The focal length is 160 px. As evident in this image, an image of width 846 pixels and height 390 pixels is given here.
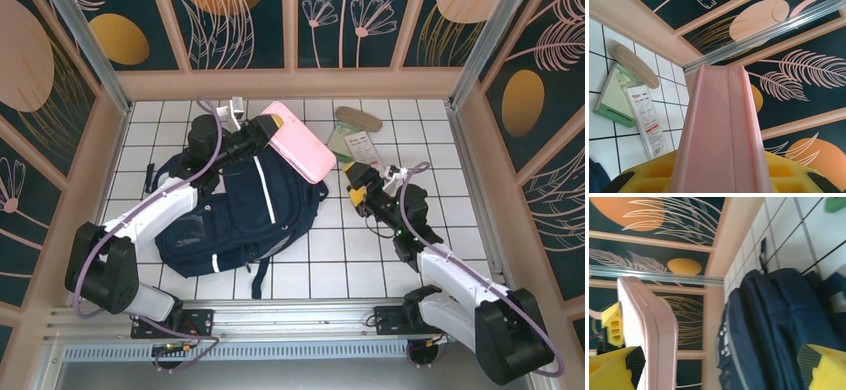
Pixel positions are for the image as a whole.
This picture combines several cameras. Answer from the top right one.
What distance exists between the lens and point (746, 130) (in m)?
0.071

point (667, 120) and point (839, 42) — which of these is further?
point (839, 42)

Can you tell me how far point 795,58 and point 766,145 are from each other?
39.8 centimetres

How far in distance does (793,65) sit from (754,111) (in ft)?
2.306

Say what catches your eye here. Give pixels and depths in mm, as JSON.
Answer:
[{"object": "pencil case", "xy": [721, 128], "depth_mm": 72}]

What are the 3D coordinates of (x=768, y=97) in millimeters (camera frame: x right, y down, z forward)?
(234, -1, 713)

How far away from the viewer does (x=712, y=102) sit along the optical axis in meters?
0.083

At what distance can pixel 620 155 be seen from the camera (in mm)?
348

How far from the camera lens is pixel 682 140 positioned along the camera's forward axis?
0.068m

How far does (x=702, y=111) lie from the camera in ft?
0.258

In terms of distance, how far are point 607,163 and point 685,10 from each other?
460 millimetres

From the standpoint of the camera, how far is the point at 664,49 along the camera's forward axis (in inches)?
25.16

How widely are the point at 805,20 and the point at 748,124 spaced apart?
78.6 cm

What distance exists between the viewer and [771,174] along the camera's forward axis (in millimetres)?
68

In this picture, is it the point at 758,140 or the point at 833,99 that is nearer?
the point at 758,140

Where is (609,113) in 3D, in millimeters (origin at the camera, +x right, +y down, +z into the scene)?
(-230, 34, 336)

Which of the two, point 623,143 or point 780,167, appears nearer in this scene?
point 780,167

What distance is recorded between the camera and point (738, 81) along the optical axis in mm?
96
